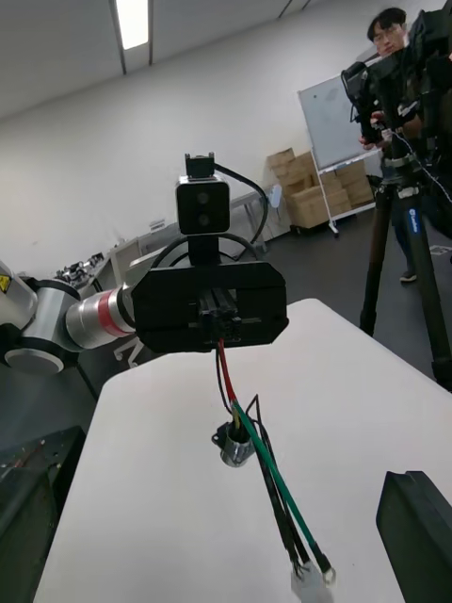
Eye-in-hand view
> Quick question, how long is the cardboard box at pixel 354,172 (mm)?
It measures roughly 321 mm.
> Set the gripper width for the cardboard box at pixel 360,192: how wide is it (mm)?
It measures about 294 mm.
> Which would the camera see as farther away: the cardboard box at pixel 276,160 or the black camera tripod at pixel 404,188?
The cardboard box is the more distant one.
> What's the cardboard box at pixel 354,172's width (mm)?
Around 211 mm, I'd say.
